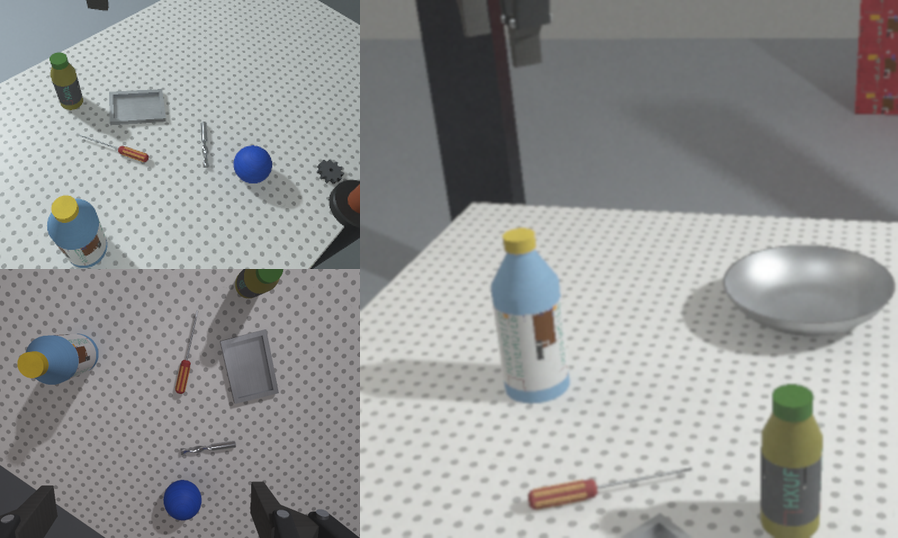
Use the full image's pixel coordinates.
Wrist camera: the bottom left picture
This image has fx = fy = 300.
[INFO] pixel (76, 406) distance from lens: 520 mm
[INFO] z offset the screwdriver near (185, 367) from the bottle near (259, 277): 127 mm
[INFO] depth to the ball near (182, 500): 493 mm
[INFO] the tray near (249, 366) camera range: 496 mm
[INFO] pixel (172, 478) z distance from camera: 552 mm
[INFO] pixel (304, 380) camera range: 504 mm
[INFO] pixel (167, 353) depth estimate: 495 mm
